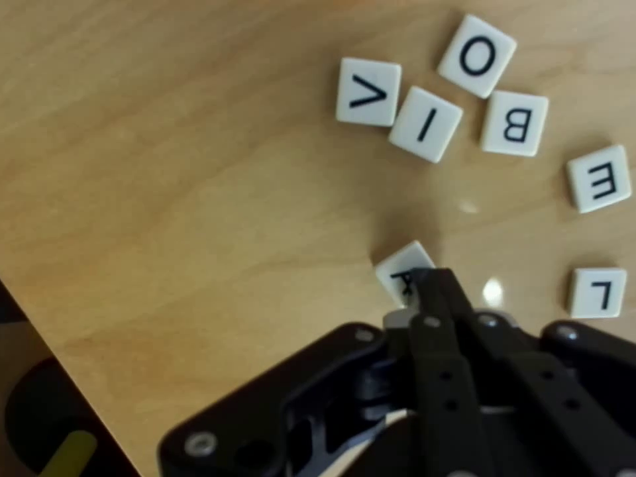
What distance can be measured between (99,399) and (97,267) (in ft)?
0.18

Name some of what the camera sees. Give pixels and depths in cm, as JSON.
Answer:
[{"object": "white letter tile", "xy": [397, 266], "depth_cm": 16.9}, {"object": "wooden table", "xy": [184, 199], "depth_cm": 16.4}]

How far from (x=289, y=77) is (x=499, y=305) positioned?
0.359 ft

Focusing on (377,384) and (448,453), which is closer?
(448,453)

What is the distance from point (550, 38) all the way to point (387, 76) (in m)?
0.05

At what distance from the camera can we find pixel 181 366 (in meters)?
0.18

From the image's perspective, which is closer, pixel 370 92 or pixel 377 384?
pixel 377 384

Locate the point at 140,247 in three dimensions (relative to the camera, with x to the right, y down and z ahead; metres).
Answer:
(-0.060, 0.003, 0.169)

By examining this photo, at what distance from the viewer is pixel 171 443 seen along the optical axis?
0.09 m

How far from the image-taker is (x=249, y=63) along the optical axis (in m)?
0.15

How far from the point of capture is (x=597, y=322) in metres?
0.18

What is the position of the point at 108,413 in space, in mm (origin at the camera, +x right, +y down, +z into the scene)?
(-80, 67, 191)

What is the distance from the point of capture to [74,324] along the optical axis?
17.8 cm

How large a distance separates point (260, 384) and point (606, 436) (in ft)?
0.21

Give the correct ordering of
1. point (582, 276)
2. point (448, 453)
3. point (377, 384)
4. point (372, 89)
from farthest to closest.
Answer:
1. point (582, 276)
2. point (372, 89)
3. point (377, 384)
4. point (448, 453)

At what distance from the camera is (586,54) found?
5.87 inches

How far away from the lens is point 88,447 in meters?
1.03

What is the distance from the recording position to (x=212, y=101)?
15.4 centimetres
